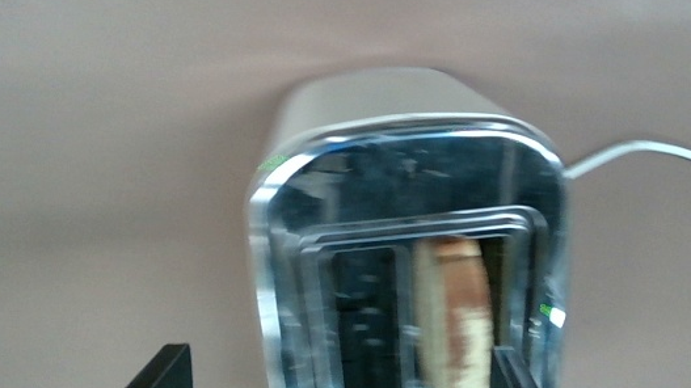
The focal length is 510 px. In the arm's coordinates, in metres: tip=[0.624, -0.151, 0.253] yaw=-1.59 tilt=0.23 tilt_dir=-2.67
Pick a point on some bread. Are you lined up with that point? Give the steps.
Bread: at (453, 315)
Spot straight below the gripper: (337, 257)
Error right in the image ≈ 0.053 m
Error up in the image ≈ -0.030 m
Image right, in the arm's axes = (cos(yaw), sin(yaw)) = (cos(-1.59), sin(-1.59)) = (-0.019, -1.000)
Image up, in the arm's axes = (-sin(yaw), cos(yaw)) = (1.000, -0.019)
Move = error right × image right + error up × image up = 0.053 × (-0.019, -1.000) + (-0.030) × (1.000, -0.019) = (-0.031, -0.052) m
Target = tip + move = (0.624, -0.151) + (-0.031, -0.052) = (0.593, -0.203) m
Distance to move = √((-0.031)² + (-0.052)²) = 0.061 m
Lined up (within 0.02 m)? 0.061 ≥ 0.02, so no
